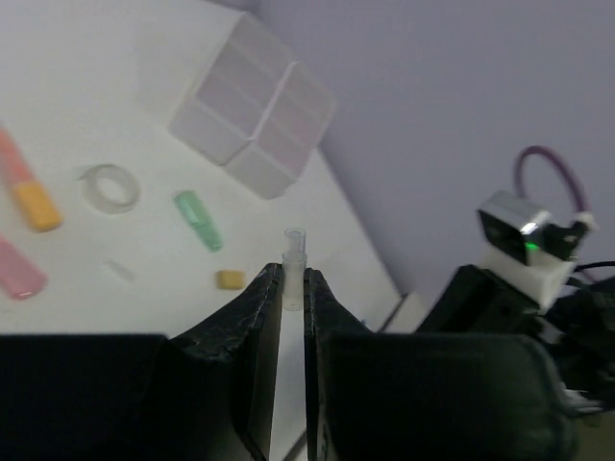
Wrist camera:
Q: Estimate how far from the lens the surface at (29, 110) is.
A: 38 cm or so.
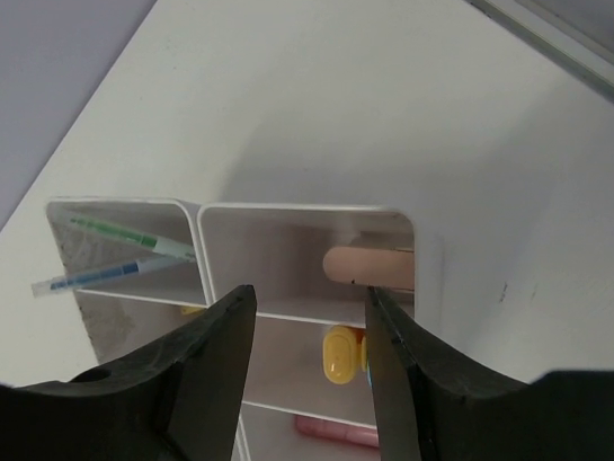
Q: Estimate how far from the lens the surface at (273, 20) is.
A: 34 cm or so.
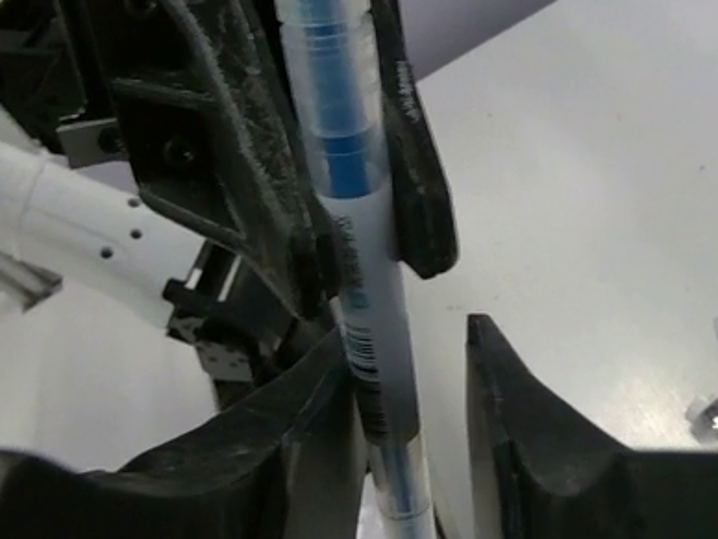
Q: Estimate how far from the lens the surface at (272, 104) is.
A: 10 cm or so.
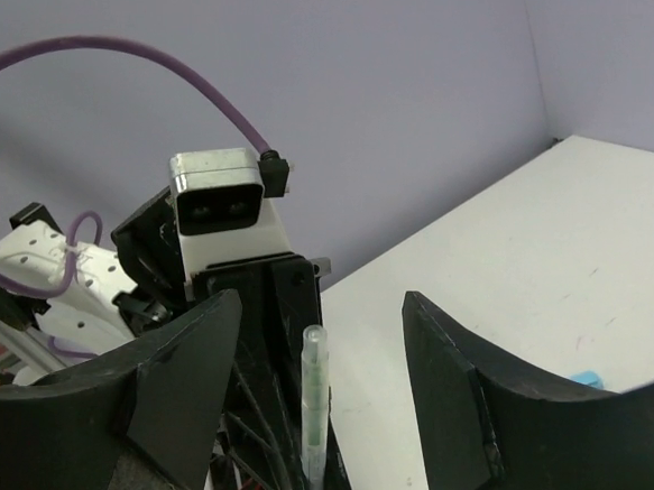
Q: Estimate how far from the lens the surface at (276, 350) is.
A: 22 cm or so.
